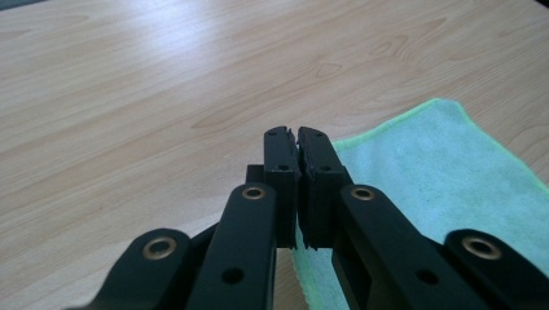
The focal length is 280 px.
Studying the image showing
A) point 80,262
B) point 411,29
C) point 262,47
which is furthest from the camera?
point 411,29

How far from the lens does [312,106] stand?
248 mm

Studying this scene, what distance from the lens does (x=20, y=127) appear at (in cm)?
20.9

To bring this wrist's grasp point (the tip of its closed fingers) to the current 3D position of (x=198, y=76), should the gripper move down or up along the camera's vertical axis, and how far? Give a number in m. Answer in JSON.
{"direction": "up", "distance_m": 0.066}

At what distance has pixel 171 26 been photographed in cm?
27.9

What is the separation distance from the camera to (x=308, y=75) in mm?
266

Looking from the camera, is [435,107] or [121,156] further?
[435,107]

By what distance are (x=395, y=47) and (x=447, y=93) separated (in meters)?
0.073

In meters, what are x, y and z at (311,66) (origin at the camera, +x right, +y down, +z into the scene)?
(0.036, -0.086, 0.272)

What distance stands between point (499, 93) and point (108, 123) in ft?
1.195

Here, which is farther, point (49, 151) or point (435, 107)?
point (435, 107)

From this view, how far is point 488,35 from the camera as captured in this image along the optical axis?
32.7cm

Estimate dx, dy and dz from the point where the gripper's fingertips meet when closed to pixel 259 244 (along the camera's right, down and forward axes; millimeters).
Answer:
(-8, 24, -47)

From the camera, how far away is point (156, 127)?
0.726ft

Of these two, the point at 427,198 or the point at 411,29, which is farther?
the point at 411,29

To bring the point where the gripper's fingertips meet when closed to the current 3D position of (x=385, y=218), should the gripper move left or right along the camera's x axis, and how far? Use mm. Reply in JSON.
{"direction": "right", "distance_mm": 22}

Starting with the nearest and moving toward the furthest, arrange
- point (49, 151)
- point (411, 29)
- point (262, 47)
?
1. point (49, 151)
2. point (262, 47)
3. point (411, 29)

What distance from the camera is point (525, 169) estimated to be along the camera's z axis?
0.766 ft

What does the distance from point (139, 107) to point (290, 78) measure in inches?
5.27

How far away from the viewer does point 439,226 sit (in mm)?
206

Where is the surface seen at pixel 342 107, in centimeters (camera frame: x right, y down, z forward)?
(6.1, -4.2, 25.1)

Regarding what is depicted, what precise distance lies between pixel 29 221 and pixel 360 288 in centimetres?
20.8

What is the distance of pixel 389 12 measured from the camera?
0.330 meters

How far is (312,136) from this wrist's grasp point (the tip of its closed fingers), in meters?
0.013

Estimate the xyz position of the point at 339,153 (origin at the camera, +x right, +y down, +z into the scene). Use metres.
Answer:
(0.053, -0.002, 0.227)

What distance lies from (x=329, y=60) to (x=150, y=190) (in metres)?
0.203
